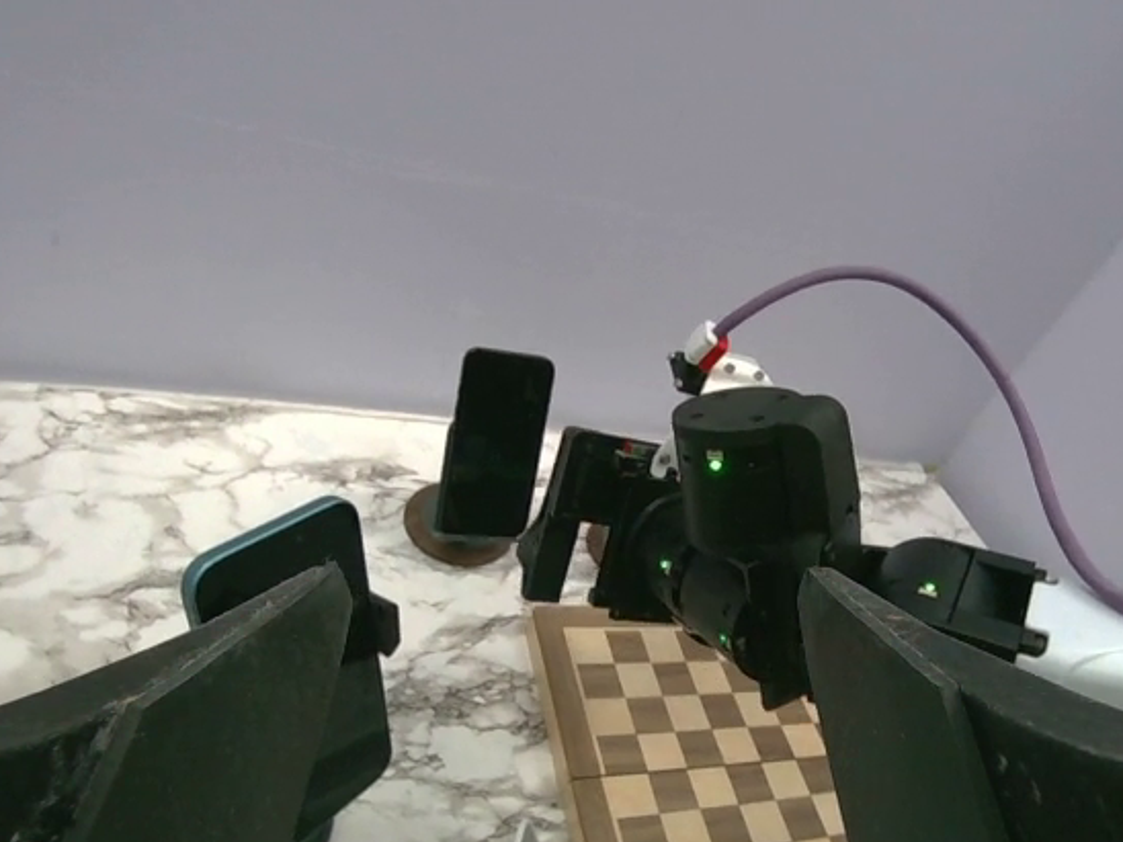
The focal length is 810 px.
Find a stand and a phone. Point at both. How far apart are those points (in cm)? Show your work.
Stand: at (466, 552), depth ≈ 66.0 cm
Phone: at (498, 429), depth ≈ 61.3 cm
Gap in the image plane ≈ 10.3 cm
Depth gap = 66.0 − 61.3 = 4.7 cm
Straight-line distance = √(gap in the image plane² + depth gap²) = √(10.3² + 4.7²) = 11.3 cm
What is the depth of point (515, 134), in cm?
62.0
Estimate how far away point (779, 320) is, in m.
0.817
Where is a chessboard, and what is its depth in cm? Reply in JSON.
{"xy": [697, 797], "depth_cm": 54.1}
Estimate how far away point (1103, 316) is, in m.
0.868
